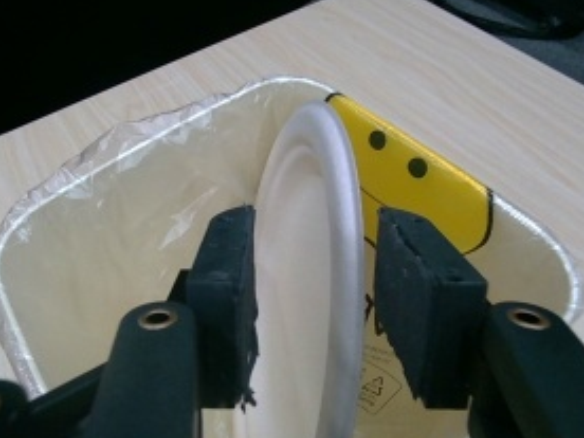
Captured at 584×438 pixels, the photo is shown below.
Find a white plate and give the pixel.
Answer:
[307, 187]

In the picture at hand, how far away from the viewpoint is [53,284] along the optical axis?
0.591 feet

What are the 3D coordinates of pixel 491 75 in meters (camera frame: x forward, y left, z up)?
(0.441, -0.190, 0.137)

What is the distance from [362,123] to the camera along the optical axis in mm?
197

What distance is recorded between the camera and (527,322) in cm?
7.0

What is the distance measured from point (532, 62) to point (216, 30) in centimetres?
105.3

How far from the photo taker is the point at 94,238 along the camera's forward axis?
193 millimetres

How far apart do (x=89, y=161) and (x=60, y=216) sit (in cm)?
2.5

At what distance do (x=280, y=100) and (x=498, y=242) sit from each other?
116 millimetres

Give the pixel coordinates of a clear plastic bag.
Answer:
(83, 168)

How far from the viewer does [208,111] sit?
8.04 inches

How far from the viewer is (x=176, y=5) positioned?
3.861 feet

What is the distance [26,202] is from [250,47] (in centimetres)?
35.8

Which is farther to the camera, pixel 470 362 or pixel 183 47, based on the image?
pixel 183 47

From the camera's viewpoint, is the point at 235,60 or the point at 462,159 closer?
the point at 462,159

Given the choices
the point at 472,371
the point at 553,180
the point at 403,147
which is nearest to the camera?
the point at 472,371

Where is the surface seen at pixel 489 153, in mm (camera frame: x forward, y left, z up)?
(379, -161, 54)

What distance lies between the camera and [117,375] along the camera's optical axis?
0.057 meters

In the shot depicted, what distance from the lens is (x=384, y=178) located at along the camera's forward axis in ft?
0.637
